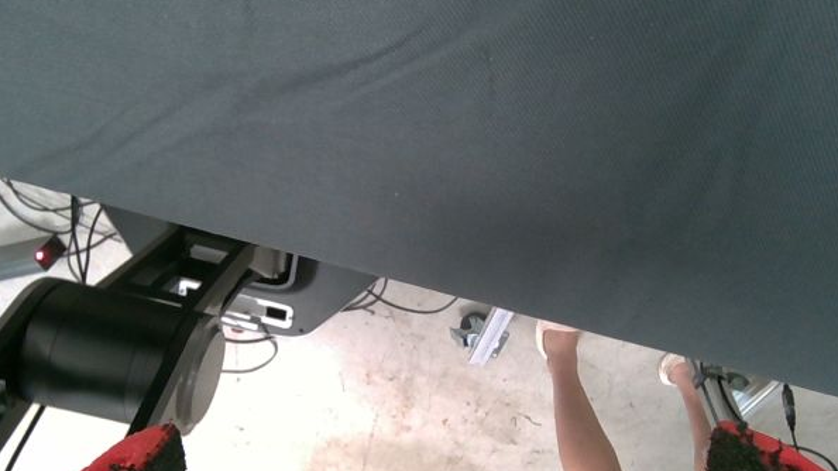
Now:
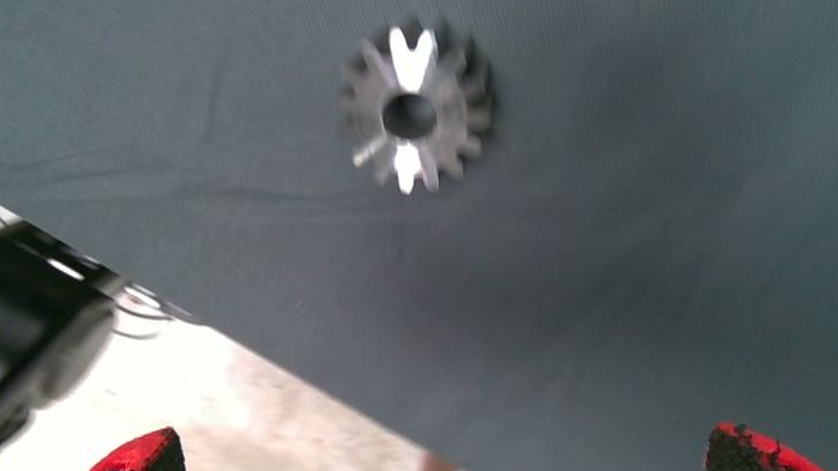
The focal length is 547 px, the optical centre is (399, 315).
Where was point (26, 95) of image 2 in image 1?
[64, 56]
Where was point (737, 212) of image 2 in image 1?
out of view
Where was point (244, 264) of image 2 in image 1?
[328, 166]
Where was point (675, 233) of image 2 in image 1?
out of view
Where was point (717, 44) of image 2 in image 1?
out of view
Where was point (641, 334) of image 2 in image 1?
[816, 75]
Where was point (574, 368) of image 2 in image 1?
[735, 156]
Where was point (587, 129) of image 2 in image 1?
out of view
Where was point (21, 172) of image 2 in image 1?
[87, 149]
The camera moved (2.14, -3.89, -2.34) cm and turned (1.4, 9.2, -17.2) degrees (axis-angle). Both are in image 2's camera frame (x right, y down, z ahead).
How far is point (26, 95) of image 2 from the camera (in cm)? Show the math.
Match in image 1: (64, 56)
Lens distortion: small
Without the rotation = (64, 56) rotated by (-1.4, -9.2, 17.2) degrees = (41, -64)
Shift in y = -64 − 95 = -159 px
Pixels from centre = -64 − 315 = -379 px
Depth = (focal length × move down − pixels from centre × move ahead) / shift = (547 × (-3.89) − (-379) × (-2.34)) / (-159) = (-2127.83 − 886.86) / (-159) = -3014.69 / (-159) = 19.0 cm
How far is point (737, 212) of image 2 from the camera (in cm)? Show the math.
Match in image 1: out of view, so can't triangulate
Estimated depth ≈ 17.0 cm
